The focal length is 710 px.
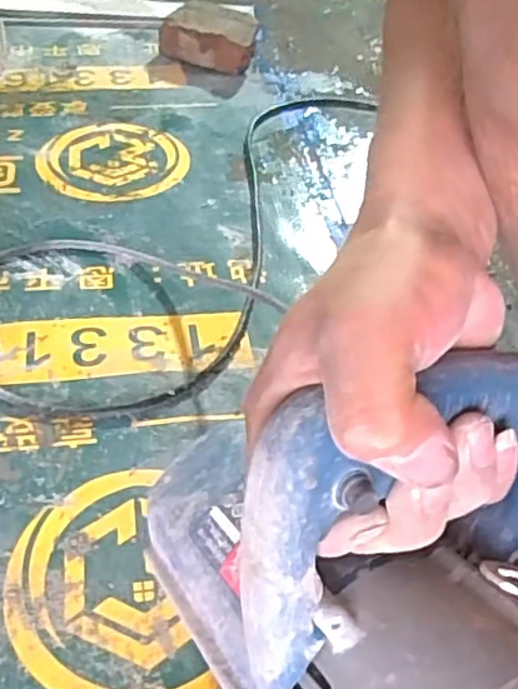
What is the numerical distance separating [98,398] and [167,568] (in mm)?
237

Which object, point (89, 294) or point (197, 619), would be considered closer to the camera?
point (197, 619)

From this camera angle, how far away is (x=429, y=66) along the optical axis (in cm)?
28.8

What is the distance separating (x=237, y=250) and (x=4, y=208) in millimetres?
244

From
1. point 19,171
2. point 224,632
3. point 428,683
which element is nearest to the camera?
point 428,683

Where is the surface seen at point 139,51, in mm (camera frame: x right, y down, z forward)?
(-171, -415, 970)

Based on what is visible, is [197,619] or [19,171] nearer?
[197,619]

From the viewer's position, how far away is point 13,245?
654 millimetres

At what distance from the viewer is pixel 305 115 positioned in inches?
34.78

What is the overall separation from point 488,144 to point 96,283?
1.463 feet

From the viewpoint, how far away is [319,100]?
0.912 metres

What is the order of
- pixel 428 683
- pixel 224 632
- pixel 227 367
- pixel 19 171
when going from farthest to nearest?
1. pixel 19 171
2. pixel 227 367
3. pixel 224 632
4. pixel 428 683

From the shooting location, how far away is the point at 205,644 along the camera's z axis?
0.978ft

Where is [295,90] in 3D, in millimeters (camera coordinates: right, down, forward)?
(46, -338, 930)

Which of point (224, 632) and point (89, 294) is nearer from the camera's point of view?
point (224, 632)

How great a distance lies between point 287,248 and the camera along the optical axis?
70.3 cm

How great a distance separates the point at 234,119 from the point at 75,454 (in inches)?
20.27

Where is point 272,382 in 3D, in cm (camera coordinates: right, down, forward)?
(0.3, 1.2, 24.0)

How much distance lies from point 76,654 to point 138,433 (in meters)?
0.162

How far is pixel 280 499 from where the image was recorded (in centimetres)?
21.9

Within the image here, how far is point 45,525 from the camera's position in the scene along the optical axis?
468 mm

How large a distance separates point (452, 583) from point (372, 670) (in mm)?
47

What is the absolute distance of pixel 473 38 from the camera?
213mm
